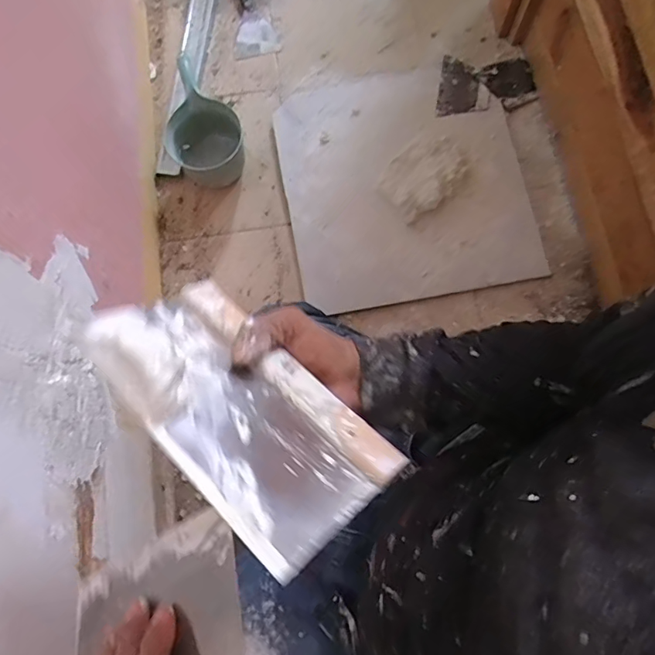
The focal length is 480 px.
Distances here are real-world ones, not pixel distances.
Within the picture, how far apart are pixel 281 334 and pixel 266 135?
76.5cm

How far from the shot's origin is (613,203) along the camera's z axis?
805mm

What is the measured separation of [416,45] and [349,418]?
100.7 centimetres

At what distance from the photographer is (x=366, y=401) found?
37.0 cm

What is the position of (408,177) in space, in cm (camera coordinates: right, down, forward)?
(15.8, -29.2, 93.7)

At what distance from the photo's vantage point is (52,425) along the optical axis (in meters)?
0.516

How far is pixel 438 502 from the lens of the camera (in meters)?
0.416

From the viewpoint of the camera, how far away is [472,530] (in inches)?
13.46

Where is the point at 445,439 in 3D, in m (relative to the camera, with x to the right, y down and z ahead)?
(0.129, 0.123, 0.526)

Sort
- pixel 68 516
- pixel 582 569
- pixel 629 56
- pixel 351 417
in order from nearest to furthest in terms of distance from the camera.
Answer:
pixel 582 569
pixel 351 417
pixel 68 516
pixel 629 56

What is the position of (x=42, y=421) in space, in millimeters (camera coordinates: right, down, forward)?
(-294, 98, 501)

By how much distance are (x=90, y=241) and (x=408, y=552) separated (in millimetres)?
585

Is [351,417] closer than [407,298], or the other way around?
[351,417]

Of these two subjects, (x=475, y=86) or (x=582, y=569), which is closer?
(x=582, y=569)

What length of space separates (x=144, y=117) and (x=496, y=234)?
0.755 metres

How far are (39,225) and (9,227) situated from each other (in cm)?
5.9

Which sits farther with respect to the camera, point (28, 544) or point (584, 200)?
point (584, 200)

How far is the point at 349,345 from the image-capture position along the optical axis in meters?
0.366

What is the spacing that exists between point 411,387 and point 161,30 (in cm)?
107.5

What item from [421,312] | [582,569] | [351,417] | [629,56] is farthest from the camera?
[421,312]

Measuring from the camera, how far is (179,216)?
961mm

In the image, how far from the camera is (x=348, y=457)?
0.960ft

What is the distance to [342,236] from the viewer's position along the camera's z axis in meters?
0.918
